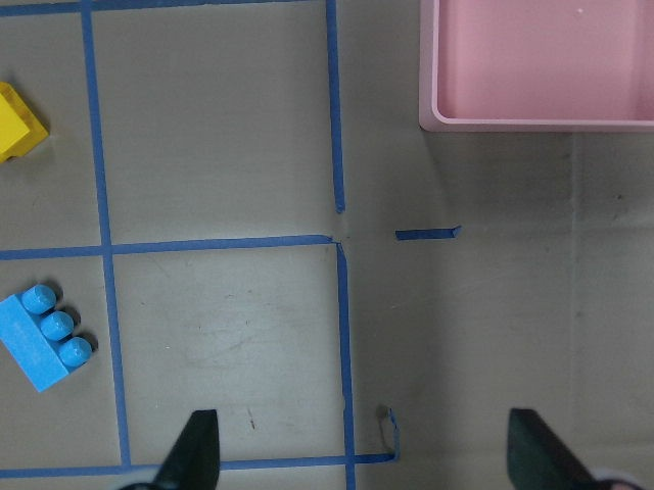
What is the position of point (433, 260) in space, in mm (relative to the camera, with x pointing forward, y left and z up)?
(487, -107, -14)

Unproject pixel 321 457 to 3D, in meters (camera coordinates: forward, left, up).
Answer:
(0.508, 0.009, -0.226)

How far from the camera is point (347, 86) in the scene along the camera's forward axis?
1.538ft

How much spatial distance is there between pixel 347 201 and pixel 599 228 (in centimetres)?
25.8

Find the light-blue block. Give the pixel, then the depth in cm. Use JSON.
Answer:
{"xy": [44, 340], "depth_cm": 46.4}

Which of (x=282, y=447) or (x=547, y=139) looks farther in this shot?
(x=282, y=447)

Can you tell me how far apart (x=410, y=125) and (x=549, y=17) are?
6.59 inches

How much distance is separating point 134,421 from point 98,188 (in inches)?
9.73

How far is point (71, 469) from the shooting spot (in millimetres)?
508

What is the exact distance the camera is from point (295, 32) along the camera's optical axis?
1.520 feet

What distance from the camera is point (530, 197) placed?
481 mm

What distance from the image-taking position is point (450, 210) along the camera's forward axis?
1.580 ft

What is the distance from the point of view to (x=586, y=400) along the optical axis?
19.78 inches

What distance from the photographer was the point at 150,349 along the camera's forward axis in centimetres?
49.6

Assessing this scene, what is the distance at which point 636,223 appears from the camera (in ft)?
1.586

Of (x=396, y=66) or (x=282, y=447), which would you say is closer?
(x=396, y=66)

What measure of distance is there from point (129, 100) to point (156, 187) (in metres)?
0.089
